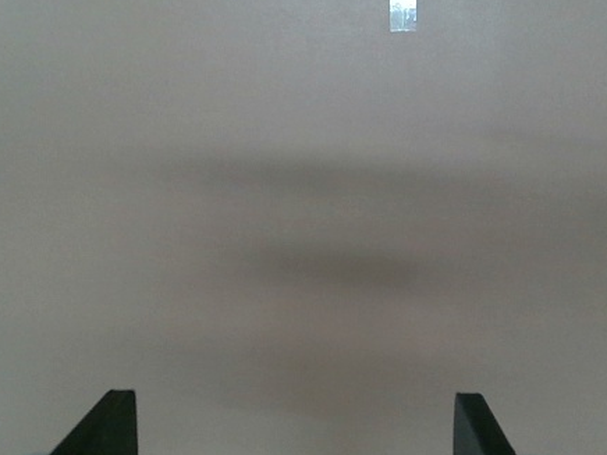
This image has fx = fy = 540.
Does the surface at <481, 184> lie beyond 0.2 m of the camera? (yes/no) yes
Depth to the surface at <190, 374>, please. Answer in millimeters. I'd estimate 597 mm.
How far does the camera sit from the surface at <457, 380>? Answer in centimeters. The camera is 56.4 cm from the surface at <457, 380>.
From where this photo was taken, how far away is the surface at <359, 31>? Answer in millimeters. It's about 484 mm away.
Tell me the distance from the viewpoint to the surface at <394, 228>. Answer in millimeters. I'd say 533 mm.
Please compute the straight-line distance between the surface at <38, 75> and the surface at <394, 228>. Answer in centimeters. I'd say 38.0 cm.
